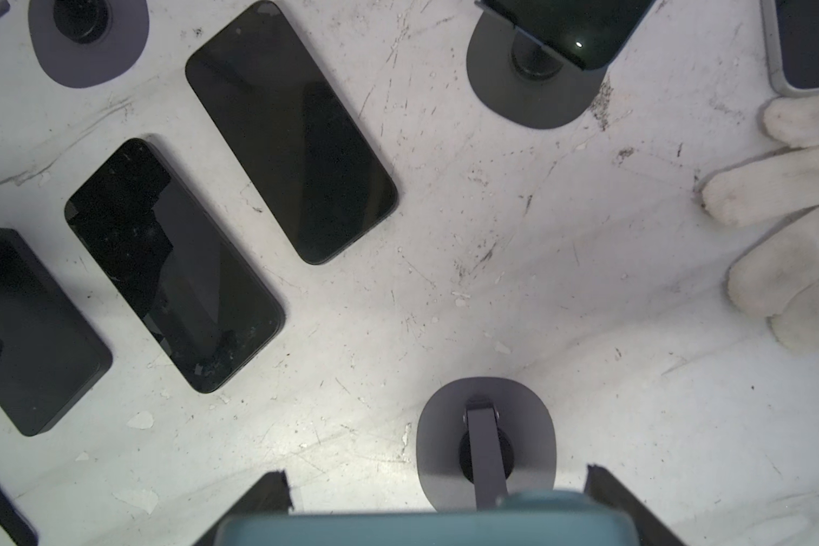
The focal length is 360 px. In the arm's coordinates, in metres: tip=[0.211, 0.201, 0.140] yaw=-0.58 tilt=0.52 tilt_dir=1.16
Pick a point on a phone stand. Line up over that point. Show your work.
Phone stand: pixel (486, 436)
Spot straight below the gripper: (451, 383)
Offset right in the picture ≈ 0.020 m
Offset up in the picture ≈ -0.021 m
Picture right, in the arm's axes = (cos(yaw), sin(yaw)) = (cos(-0.58), sin(-0.58)) = (0.836, -0.548)
Picture up, in the arm's axes = (-sin(yaw), cos(yaw)) = (0.548, 0.836)
Move = offset right × picture right + offset up × picture up = 0.020 × (0.836, -0.548) + (-0.021) × (0.548, 0.836) = (0.005, -0.029) m
Target = tip + move = (0.211, 0.201) + (0.005, -0.029) = (0.216, 0.172) m
Distance to move = √(0.005² + (-0.029)²) = 0.029 m
Lined up before moving (within 0.02 m)? 0.029 ≥ 0.02, so no
